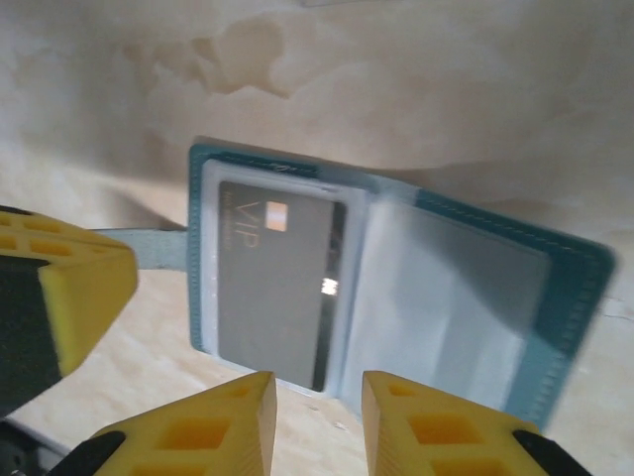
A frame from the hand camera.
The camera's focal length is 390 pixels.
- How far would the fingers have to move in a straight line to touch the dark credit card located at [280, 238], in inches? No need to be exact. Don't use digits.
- Three inches.
